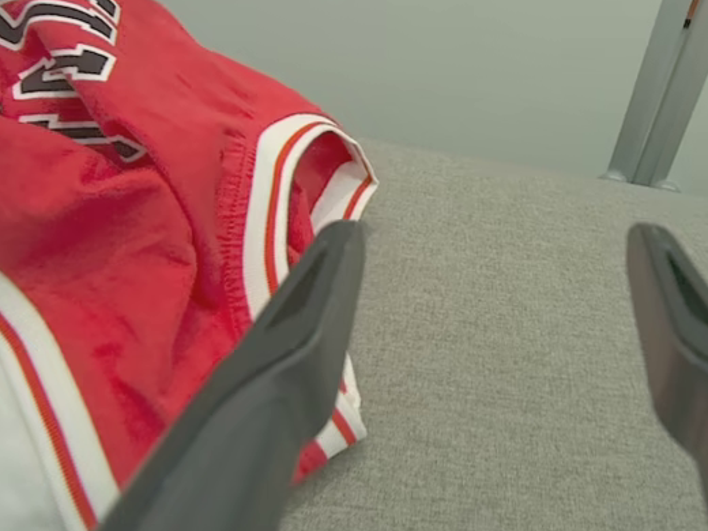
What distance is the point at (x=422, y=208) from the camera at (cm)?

Approximately 38.4 cm.

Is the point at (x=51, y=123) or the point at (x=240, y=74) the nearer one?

The point at (x=51, y=123).

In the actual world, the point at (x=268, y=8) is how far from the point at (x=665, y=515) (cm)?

That's roughly 64.9 cm.

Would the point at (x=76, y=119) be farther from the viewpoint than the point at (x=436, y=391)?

no

